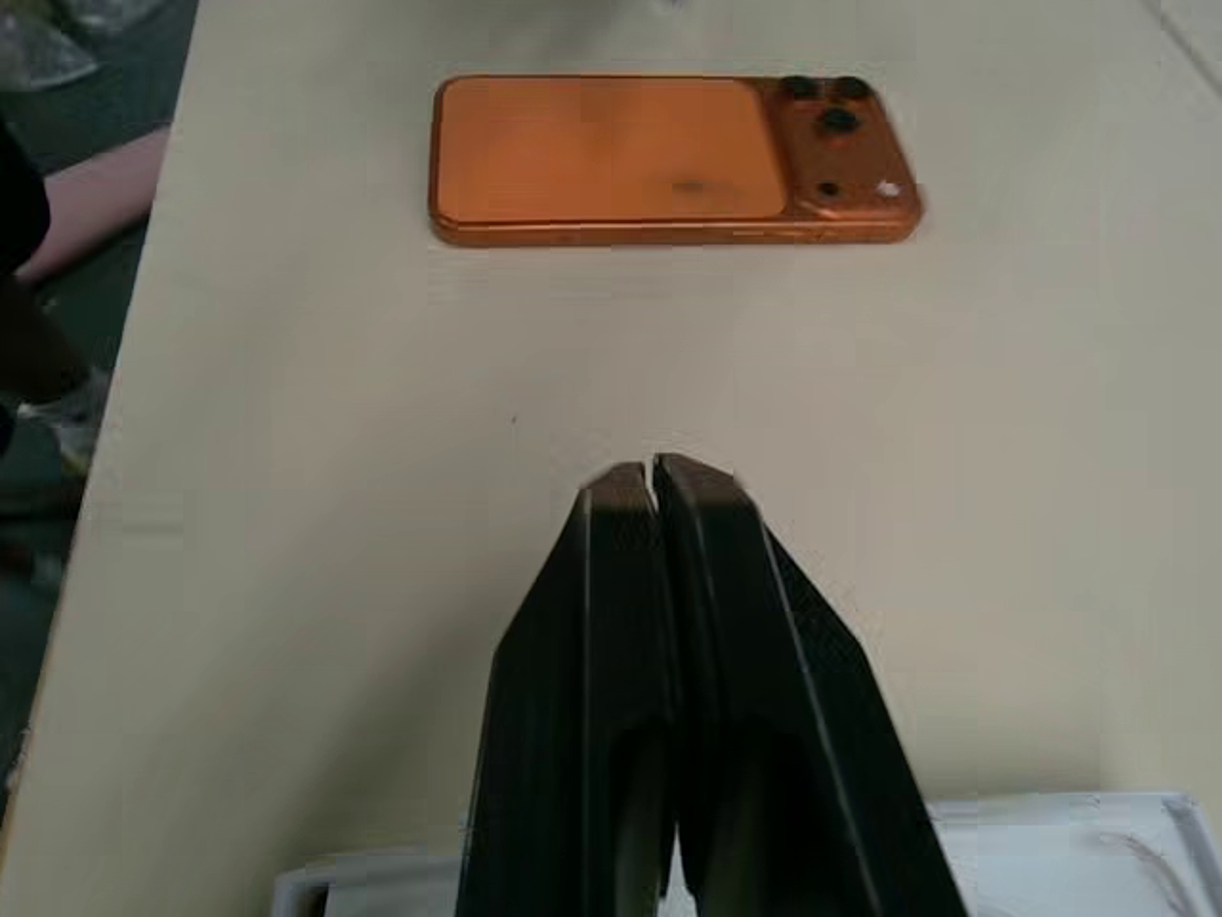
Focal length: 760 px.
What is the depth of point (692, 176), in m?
0.24
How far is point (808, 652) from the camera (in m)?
0.06
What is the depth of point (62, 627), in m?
0.17
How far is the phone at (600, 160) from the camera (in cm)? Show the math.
Real span ≈ 15.4 cm
Endpoints: (430, 160), (905, 160)
Apparent span = 905 - 430 = 475 px
Distance = focal length * real span / apparent span = 760 * 15.4 / 475 = 24.6 cm
